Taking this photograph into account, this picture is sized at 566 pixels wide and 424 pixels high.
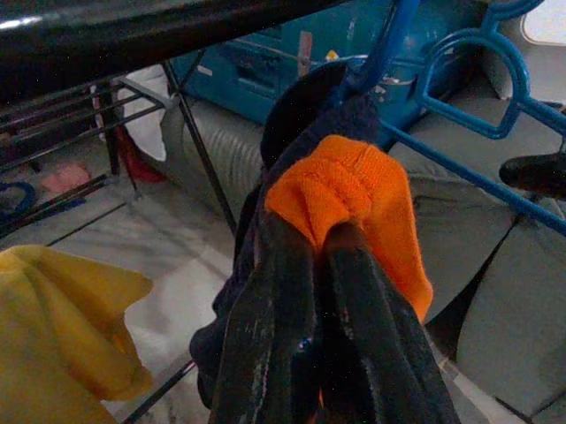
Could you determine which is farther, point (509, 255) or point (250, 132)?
point (250, 132)

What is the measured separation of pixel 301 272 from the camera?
67mm

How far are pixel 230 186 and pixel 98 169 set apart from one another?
52.8 cm

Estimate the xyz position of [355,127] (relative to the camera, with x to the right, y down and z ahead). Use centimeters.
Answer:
(2.8, -3.3, 14.3)

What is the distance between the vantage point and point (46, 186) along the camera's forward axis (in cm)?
100.3

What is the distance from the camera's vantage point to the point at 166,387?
0.679m

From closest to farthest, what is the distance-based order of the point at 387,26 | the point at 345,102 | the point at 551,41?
the point at 387,26 → the point at 345,102 → the point at 551,41

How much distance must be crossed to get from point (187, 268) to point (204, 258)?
0.047 m

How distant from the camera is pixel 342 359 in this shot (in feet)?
0.201

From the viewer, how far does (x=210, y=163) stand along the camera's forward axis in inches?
27.33

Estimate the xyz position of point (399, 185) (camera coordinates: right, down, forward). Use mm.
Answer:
(29, -6, 93)

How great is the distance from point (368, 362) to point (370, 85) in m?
0.120

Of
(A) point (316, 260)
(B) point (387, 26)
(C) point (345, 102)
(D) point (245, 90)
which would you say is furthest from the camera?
(D) point (245, 90)

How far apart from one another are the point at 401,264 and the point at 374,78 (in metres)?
0.081

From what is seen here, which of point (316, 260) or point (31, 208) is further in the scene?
point (31, 208)

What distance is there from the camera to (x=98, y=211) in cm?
97.3

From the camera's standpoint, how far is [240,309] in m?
0.064

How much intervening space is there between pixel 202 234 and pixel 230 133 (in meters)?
0.303

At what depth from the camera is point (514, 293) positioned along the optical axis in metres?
0.552

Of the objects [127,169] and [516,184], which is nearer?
[516,184]

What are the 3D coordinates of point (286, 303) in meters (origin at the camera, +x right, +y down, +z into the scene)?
(0.000, 0.016, 0.062)

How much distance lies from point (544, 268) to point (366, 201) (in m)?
0.535

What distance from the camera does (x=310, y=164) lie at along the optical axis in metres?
0.090
